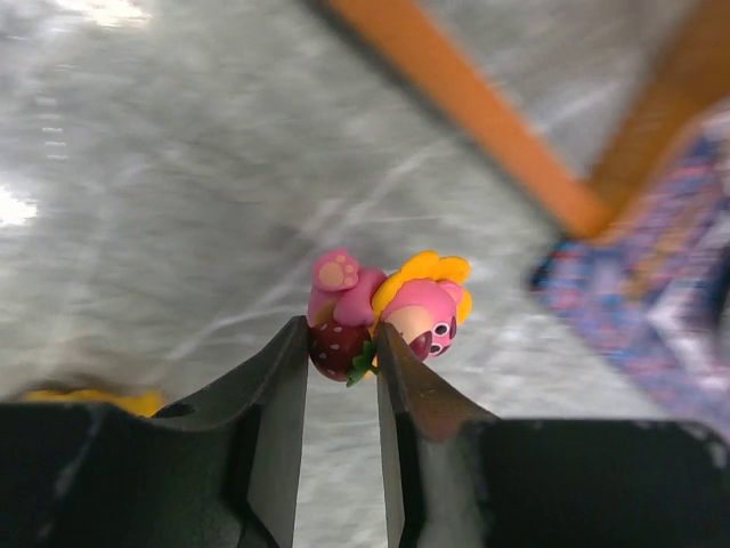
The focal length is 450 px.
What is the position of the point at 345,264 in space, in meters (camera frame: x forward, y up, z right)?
(0.148, 0.004, -0.006)

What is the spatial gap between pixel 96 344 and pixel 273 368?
0.401ft

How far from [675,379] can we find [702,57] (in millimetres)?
325

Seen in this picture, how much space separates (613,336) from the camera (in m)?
0.35

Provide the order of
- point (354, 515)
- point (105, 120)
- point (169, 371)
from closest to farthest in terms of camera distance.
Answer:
1. point (105, 120)
2. point (169, 371)
3. point (354, 515)

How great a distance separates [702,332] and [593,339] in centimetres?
18.8

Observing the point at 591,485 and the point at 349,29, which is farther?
the point at 349,29

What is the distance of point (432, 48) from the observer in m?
0.17

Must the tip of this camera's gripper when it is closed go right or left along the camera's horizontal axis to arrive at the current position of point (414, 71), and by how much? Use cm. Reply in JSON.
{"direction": "right", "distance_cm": 2.6}

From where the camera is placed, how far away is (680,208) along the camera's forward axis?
1.099ft

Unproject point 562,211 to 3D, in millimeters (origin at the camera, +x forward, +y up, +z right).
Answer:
(243, 36, 109)

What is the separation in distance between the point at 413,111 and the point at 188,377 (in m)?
0.16

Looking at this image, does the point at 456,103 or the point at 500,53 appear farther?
the point at 500,53

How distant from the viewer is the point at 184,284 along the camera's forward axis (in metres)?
0.19

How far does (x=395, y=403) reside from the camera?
3.27 inches

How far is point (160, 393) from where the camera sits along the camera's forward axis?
0.664 ft

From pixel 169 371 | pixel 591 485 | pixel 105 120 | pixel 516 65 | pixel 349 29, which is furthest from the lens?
pixel 516 65

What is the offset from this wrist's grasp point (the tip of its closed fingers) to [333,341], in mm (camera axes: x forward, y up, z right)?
(-9, -3, -3)

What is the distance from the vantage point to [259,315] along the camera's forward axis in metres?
0.21

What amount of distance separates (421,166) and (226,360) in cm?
13.3

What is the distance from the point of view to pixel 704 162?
32.6 cm

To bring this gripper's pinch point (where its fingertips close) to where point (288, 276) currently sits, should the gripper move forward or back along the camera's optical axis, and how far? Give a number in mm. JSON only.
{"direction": "forward", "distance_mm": 60}

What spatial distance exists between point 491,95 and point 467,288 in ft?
0.37

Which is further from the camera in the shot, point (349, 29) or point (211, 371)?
point (211, 371)

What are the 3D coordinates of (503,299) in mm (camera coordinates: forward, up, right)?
(284, -15, 89)

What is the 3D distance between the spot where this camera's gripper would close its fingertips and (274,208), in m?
0.07

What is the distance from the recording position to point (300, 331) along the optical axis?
0.13 metres
